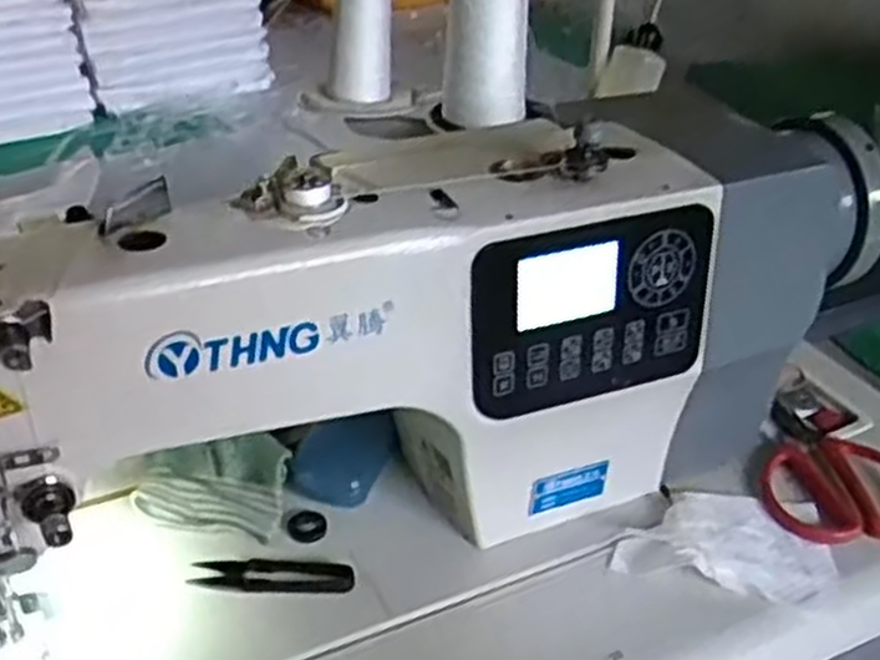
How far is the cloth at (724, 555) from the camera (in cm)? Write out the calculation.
Edge pixels: (621, 537), (838, 579)
Physical span: about 14.1 cm
Apparent span = sqrt((838 - 621)^2 + (579 - 537)^2) = 221 px
Focal length: about 1000 px
Depth = focal length * physical span / apparent span = 1000 * 14.1 / 221 = 63.8 cm
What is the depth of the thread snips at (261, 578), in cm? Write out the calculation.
Edge pixels: (189, 580), (355, 583)
Physical span: about 10.0 cm
Apparent span = sqrt((355 - 189)^2 + (583 - 580)^2) = 166 px
Depth = focal length * physical span / apparent span = 1000 * 10.0 / 166 = 60.2 cm
